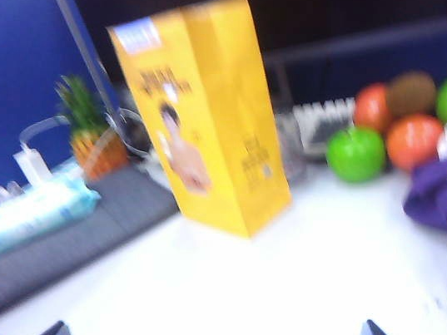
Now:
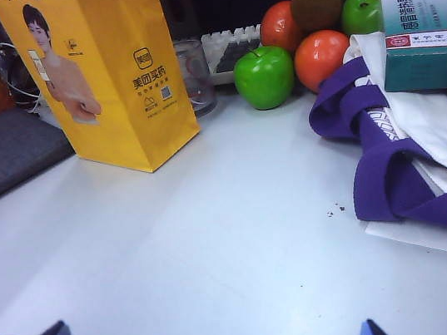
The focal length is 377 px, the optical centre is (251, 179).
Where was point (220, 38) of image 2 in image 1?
[311, 111]
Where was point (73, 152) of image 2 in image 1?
[178, 211]
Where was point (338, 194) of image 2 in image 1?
[432, 286]
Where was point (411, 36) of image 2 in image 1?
out of view
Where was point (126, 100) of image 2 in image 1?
[235, 179]
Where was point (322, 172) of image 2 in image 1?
[416, 260]
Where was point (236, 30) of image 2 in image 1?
[326, 102]
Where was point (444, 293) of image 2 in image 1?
out of view
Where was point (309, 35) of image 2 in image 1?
[401, 118]
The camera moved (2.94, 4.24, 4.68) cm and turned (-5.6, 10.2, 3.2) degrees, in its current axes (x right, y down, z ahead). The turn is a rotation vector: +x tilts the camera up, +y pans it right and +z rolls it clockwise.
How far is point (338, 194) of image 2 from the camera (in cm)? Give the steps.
In image 1: (432, 286)
Lens distortion: small
Without the rotation = (432, 286) rotated by (5.6, -10.2, -3.2) degrees = (357, 234)
Disparity in y = 234 - 194 = 40 px
Pixels from centre = 234 - 179 = 55 px
Depth = (focal length * move down - pixels from centre * move ahead) / disparity = (377 * 4.24 - 55 * 4.68) / 40 = (1598.48 - 257.4) / 40 = 1341.08 / 40 = 33.5 cm
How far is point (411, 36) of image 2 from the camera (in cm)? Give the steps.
In image 1: out of view, so can't triangulate
Depth by eye ~ 32.5 cm
